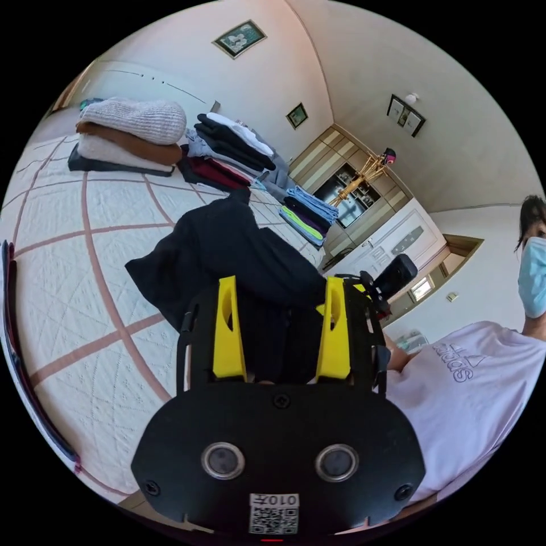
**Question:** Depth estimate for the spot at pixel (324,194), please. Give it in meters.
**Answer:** 4.27 m.

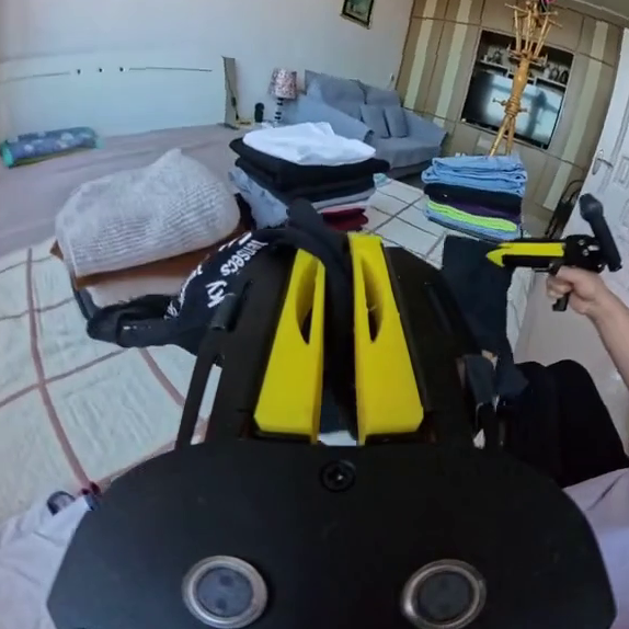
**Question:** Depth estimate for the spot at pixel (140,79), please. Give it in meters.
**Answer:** 1.72 m.

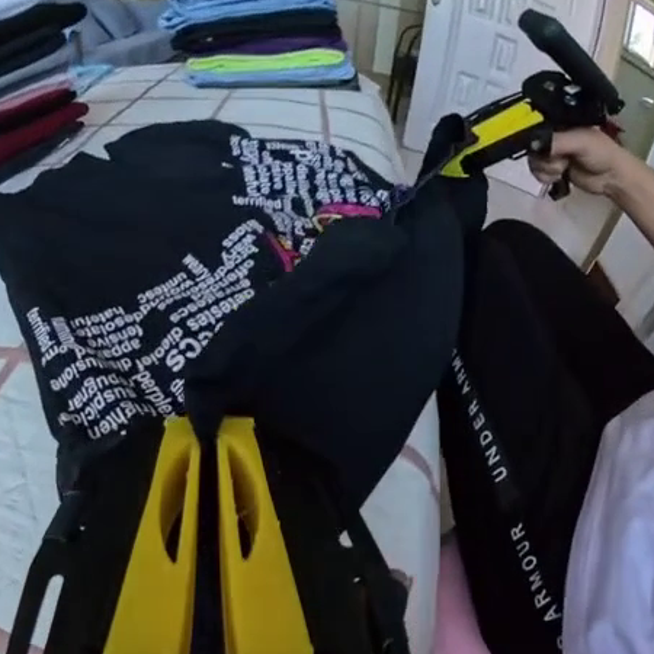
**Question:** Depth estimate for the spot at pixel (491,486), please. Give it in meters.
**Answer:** 0.44 m.

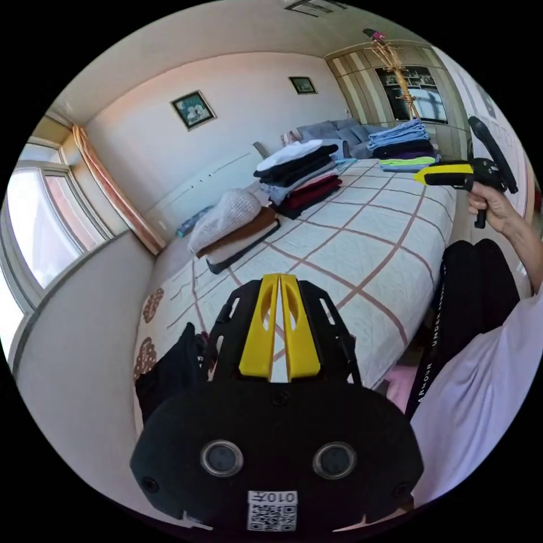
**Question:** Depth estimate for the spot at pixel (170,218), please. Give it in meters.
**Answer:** 2.26 m.

